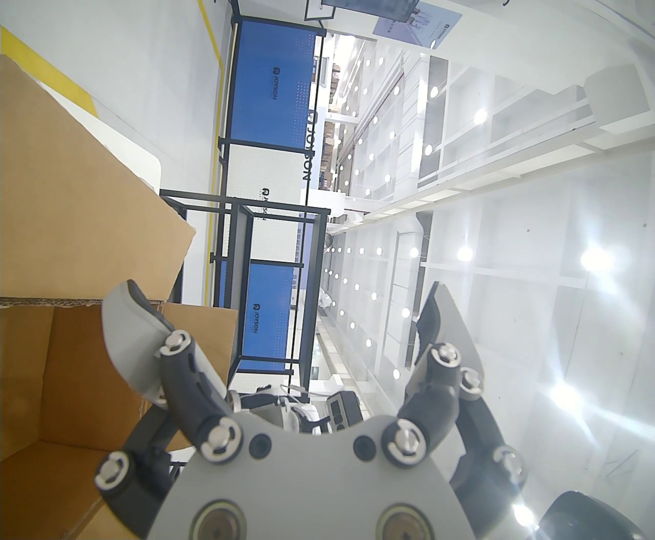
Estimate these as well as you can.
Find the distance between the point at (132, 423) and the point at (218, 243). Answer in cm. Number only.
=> 298.1
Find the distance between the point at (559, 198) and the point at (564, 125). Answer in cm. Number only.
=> 104.2
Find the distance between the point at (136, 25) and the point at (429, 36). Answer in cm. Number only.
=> 291.7
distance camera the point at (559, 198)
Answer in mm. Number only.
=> 3293
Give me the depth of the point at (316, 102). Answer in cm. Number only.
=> 290.1
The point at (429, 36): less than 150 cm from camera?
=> No
